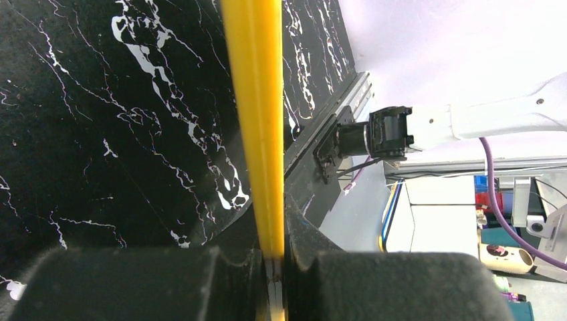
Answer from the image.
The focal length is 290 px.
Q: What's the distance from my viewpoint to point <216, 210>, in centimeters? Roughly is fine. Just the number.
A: 30
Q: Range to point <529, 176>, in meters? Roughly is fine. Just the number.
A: 0.69
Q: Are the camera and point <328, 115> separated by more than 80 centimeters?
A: No
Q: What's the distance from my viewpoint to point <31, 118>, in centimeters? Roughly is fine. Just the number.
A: 18
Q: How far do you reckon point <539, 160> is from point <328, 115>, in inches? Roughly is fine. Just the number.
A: 21
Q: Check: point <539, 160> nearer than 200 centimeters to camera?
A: Yes
